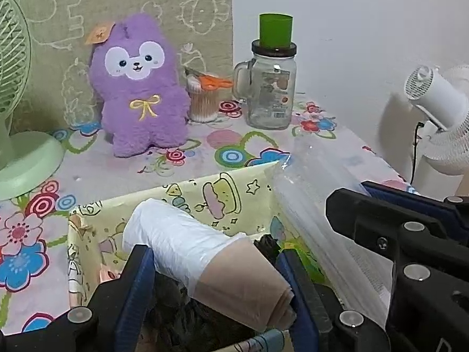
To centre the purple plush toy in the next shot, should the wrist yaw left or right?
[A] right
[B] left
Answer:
B
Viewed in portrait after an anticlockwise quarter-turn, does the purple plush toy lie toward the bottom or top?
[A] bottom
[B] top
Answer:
A
